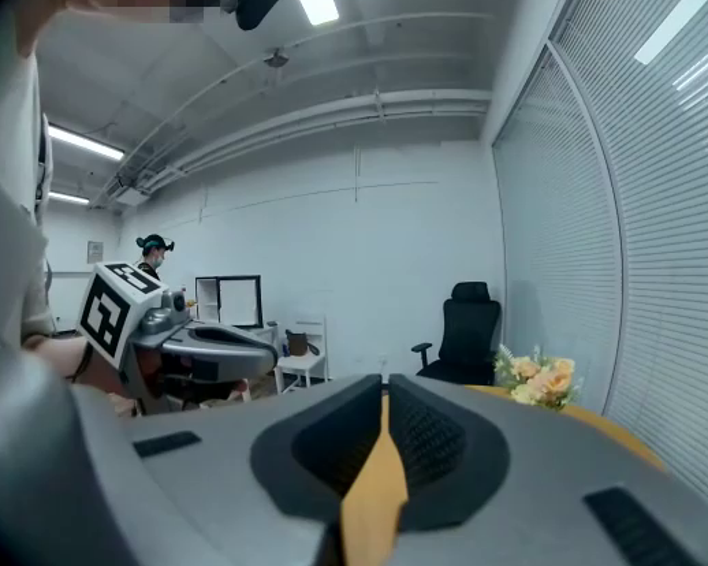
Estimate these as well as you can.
Depth-wise, which is further back, pixel column 234, row 361 or pixel column 338, row 140?
Pixel column 338, row 140.
Depth-wise, which is further back, pixel column 418, row 316 or pixel column 306, row 155?
Pixel column 306, row 155.
Depth-wise, which is further back, pixel column 204, row 211 or pixel column 379, row 123?
Pixel column 204, row 211.
What distance separates pixel column 204, row 211 from pixel column 379, row 123?
2.76 m.
Distance of pixel column 357, row 337 from the lens?
2.13 m.
Could you tell me how far apart pixel column 418, row 316 and pixel column 338, row 140 really are?
2.17 m.
